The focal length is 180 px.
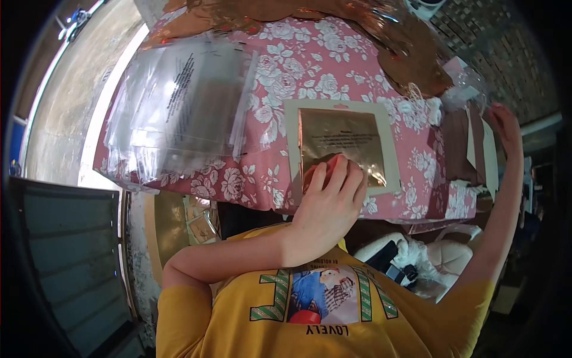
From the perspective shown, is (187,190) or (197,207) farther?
(197,207)

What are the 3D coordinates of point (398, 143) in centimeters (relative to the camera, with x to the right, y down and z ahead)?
(20.5, -5.6, 29.7)

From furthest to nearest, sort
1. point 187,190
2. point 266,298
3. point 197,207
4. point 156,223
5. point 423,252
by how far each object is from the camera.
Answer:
1. point 197,207
2. point 156,223
3. point 423,252
4. point 187,190
5. point 266,298

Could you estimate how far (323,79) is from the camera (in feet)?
0.95

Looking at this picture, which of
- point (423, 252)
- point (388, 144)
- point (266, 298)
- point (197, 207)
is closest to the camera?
point (266, 298)

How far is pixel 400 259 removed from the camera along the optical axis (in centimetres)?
59.5

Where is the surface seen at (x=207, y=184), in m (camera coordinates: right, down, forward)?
(-0.116, 0.016, 0.245)

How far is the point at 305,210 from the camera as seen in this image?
0.21 meters

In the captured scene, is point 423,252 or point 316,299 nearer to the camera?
point 316,299

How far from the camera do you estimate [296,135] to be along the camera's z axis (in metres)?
0.27

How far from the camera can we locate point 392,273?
1.849ft

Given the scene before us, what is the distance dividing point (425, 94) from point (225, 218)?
120.5 centimetres

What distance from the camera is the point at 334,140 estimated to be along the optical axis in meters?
0.27

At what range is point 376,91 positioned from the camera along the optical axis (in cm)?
30.5

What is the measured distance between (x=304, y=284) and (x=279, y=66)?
1.095 feet

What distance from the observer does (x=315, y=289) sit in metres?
0.19

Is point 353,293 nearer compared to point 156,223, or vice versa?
point 353,293

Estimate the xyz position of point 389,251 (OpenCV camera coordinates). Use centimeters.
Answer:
(40.2, 31.2, 60.3)

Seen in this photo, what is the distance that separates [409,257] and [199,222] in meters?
1.09

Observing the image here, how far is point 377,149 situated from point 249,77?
245 millimetres

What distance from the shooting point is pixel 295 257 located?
206 mm

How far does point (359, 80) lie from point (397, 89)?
0.10m

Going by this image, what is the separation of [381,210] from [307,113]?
20.2 centimetres
